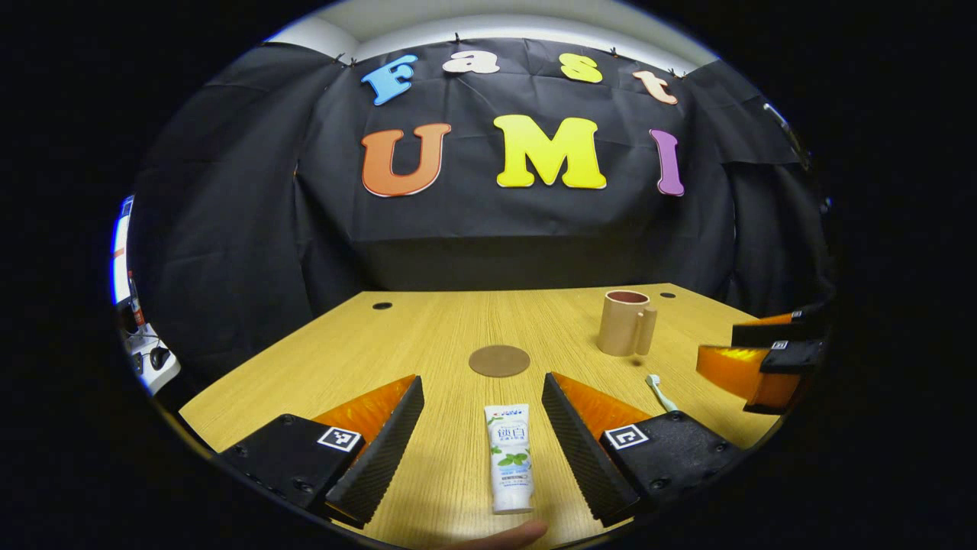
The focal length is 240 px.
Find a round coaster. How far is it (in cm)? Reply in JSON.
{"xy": [497, 361], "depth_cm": 34.3}
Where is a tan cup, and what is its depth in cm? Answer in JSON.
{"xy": [629, 315], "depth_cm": 31.9}
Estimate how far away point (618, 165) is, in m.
0.690
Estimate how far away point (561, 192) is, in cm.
72.6
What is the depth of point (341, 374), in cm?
28.7
